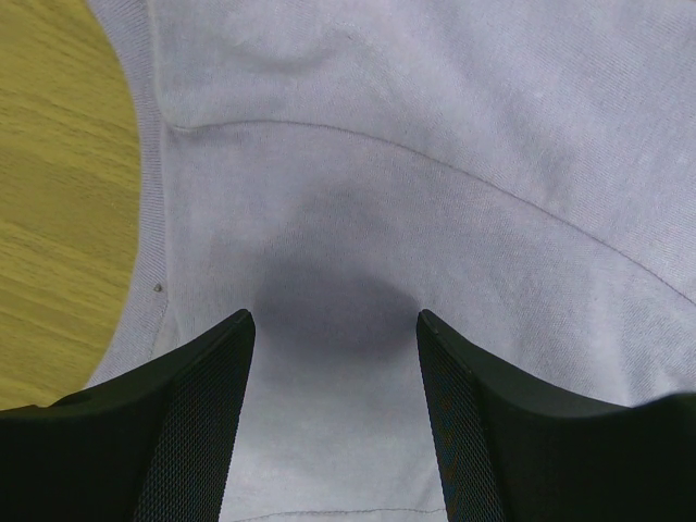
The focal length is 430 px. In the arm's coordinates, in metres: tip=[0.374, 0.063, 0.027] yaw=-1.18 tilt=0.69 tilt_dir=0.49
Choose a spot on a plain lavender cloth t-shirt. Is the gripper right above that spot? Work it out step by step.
Plain lavender cloth t-shirt: pixel (361, 163)
Going straight down, the gripper lands at: (336, 309)
Error right in the picture ≈ 0.009 m
Error up in the picture ≈ 0.054 m
Picture right, in the arm's axes = (cos(yaw), sin(yaw)) = (cos(-1.18), sin(-1.18)) = (0.381, -0.925)
Picture up, in the arm's axes = (-sin(yaw), cos(yaw)) = (0.925, 0.381)
Move = error right × picture right + error up × picture up = 0.009 × (0.381, -0.925) + 0.054 × (0.925, 0.381) = (0.053, 0.012) m
Target = tip + move = (0.374, 0.063) + (0.053, 0.012) = (0.427, 0.075) m
Distance to move = √(0.053² + 0.012²) = 0.054 m
Lined up (within 0.02 m)? 0.054 ≥ 0.02, so no
